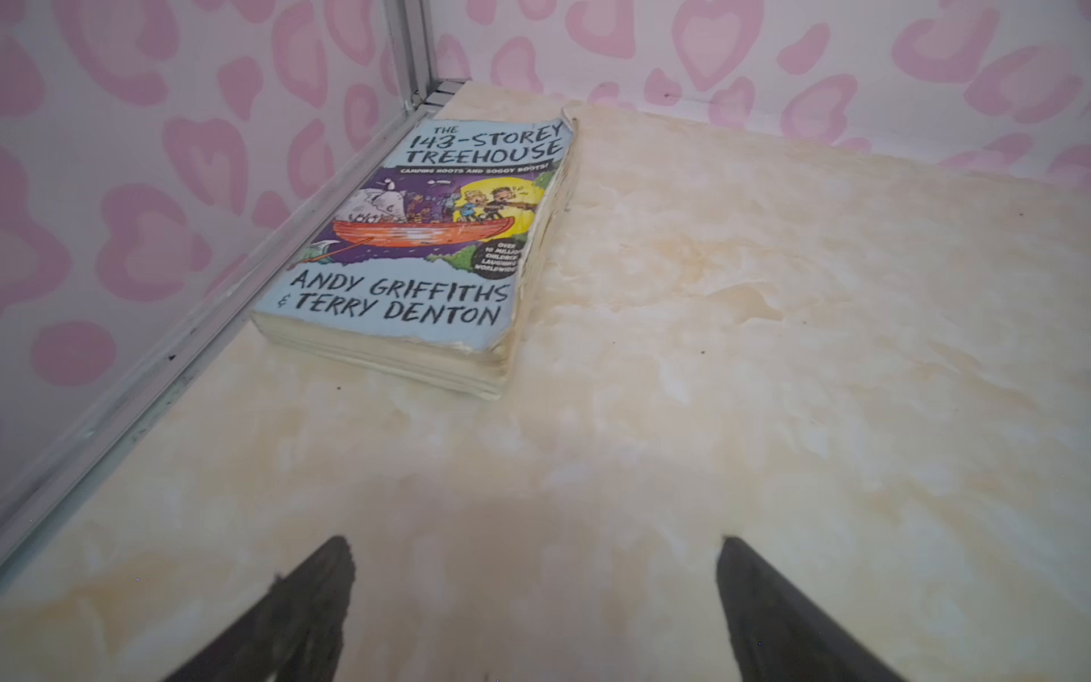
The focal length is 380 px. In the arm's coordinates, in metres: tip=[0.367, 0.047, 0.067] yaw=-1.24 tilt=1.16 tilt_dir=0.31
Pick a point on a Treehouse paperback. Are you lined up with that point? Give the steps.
Treehouse paperback: pixel (425, 235)
Going straight down, the gripper lands at: (519, 597)
Offset right in the picture ~ -0.055 m
Offset up in the picture ~ 0.155 m
Picture right, in the arm's axes = (cos(yaw), sin(yaw)) = (cos(-1.24), sin(-1.24)) = (0.325, -0.946)
Picture up, in the arm's axes = (-sin(yaw), cos(yaw)) = (0.946, 0.325)
Move = offset right * picture right + offset up * picture up = -0.055 * (0.325, -0.946) + 0.155 * (0.946, 0.325) = (0.129, 0.102) m
New position = tip + move = (0.367, 0.047) + (0.129, 0.102) = (0.496, 0.149) m
Length of the move = sqrt(0.129**2 + 0.102**2) = 0.164 m
Lined up (within 0.02 m)? 0.164 >= 0.02, so no
